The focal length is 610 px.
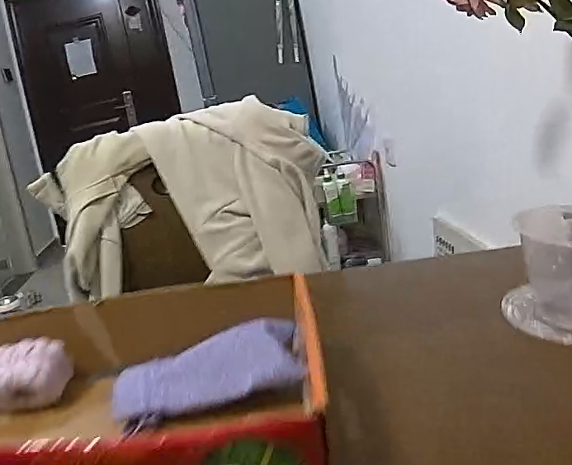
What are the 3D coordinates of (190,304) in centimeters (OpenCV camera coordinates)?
(-7.9, 5.9, 50.1)

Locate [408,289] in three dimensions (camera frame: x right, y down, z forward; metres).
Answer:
(0.130, 0.056, 0.637)

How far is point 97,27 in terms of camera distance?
4518 mm

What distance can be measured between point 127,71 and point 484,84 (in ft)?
12.905

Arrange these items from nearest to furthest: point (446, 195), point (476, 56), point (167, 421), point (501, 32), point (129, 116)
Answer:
point (167, 421) < point (501, 32) < point (476, 56) < point (446, 195) < point (129, 116)

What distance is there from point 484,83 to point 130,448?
1104 millimetres

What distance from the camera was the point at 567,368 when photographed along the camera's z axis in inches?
17.06

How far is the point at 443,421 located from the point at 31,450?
0.852 feet

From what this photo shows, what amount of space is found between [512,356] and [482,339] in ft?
0.142

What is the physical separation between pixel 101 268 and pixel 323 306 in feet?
2.212

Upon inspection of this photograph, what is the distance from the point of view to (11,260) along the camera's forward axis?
3918 millimetres

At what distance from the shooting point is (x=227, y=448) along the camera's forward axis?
0.274m

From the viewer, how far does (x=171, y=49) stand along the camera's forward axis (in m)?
4.641

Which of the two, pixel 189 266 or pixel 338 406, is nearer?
pixel 338 406

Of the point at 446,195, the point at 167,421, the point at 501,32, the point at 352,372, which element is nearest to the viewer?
the point at 167,421

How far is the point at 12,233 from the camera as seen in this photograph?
3.988 meters

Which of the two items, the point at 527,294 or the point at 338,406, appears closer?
the point at 338,406

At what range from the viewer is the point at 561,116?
90.6 cm

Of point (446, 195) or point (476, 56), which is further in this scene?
point (446, 195)

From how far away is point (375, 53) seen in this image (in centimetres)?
192.6

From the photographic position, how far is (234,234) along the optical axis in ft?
3.903

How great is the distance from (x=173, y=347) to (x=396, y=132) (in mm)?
1493

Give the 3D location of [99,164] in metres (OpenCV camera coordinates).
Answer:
(-0.369, -0.144, 1.202)
